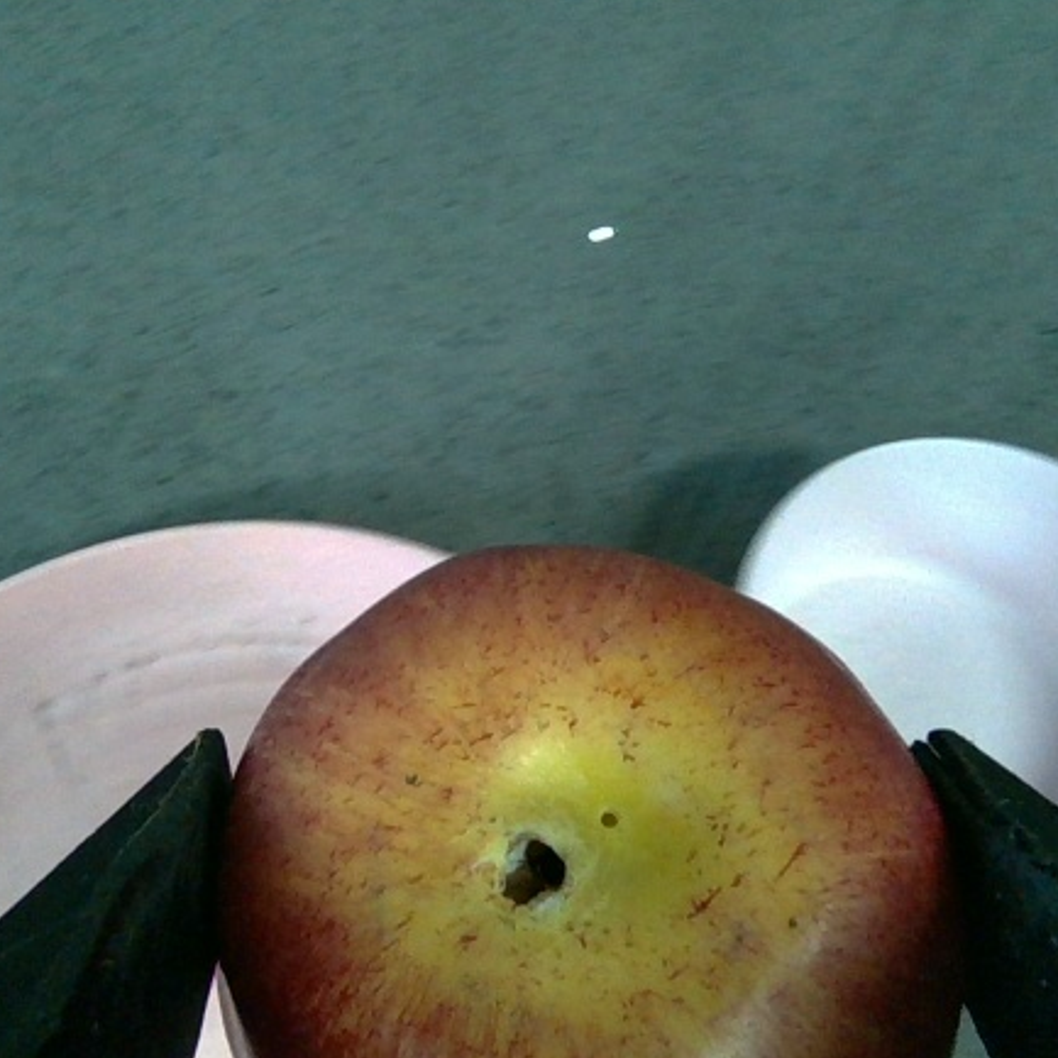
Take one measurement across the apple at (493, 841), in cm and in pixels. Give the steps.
Real size: about 6.5 cm
Edge pixels: (226, 841), (944, 841)
Size in the image = 944 - 226 = 718 px
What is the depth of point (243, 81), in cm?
33.7
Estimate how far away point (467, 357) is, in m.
0.285
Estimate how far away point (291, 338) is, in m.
0.284
